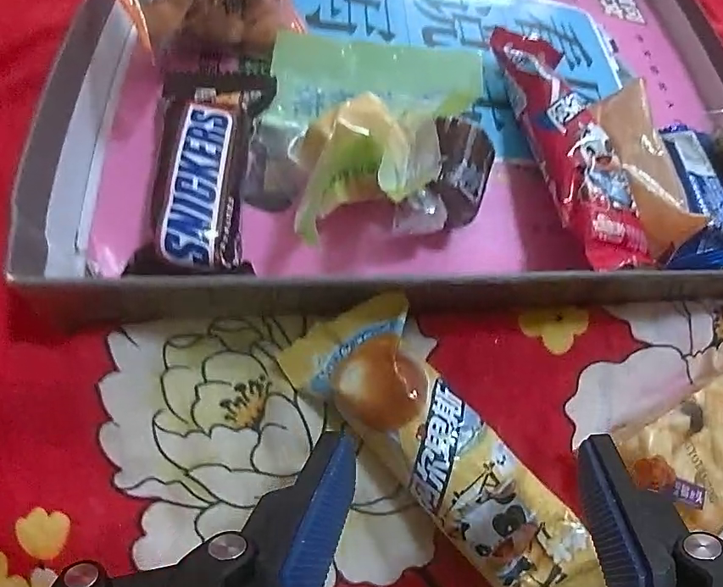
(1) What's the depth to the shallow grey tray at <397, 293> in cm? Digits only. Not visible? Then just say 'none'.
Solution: 14.0
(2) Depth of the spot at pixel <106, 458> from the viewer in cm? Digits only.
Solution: 12.9
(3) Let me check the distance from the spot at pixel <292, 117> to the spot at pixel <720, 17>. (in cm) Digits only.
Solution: 31.9
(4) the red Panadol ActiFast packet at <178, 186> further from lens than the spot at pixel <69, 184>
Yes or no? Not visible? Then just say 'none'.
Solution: none
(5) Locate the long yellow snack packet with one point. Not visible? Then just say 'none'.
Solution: <473, 475>
